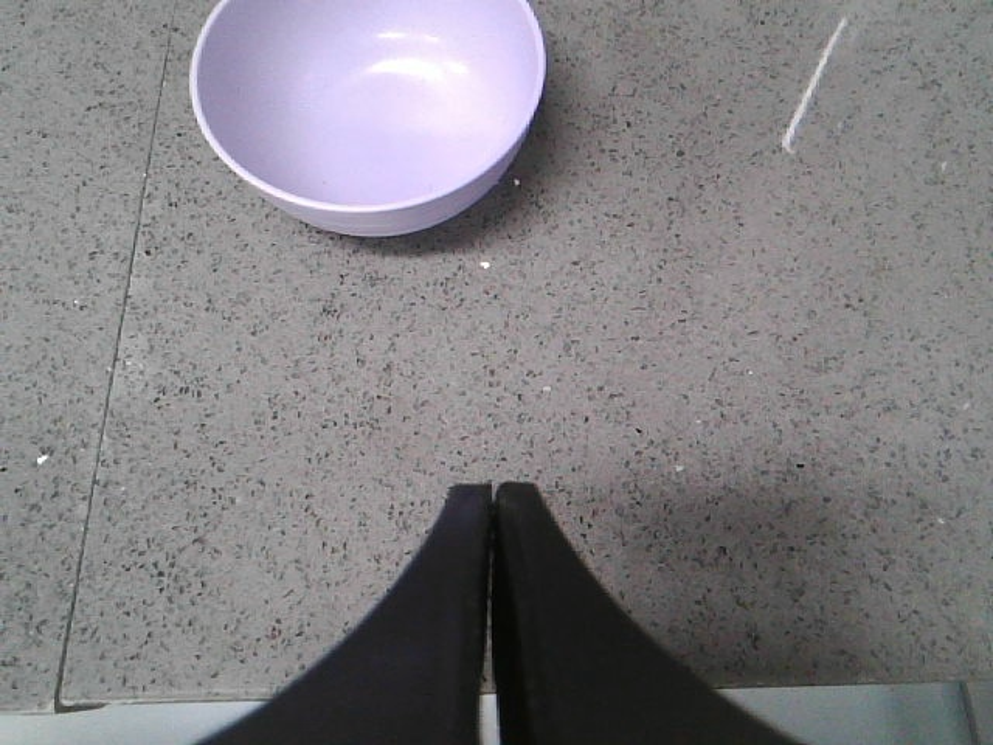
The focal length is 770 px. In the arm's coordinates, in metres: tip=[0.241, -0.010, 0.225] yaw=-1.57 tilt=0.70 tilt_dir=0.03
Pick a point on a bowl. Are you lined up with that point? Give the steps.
Bowl: pixel (368, 107)
Going straight down, the gripper lands at: (498, 580)
Gap right in the picture ≈ -0.060 m
Gap up in the picture ≈ 0.201 m
Picture right, in the arm's axes = (cos(yaw), sin(yaw)) = (cos(-1.57), sin(-1.57)) = (0.001, -1.000)
Picture up, in the arm's axes = (-sin(yaw), cos(yaw)) = (1.000, 0.001)
Move = gap right × picture right + gap up × picture up = -0.060 × (0.001, -1.000) + 0.201 × (1.000, 0.001) = (0.201, 0.060) m
New position = tip + move = (0.241, -0.010) + (0.201, 0.060) = (0.442, 0.050) m
Length of the move = √(0.201² + 0.060²) = 0.210 m
Lined up (within 0.02 m)? 0.210 ≥ 0.02, so no
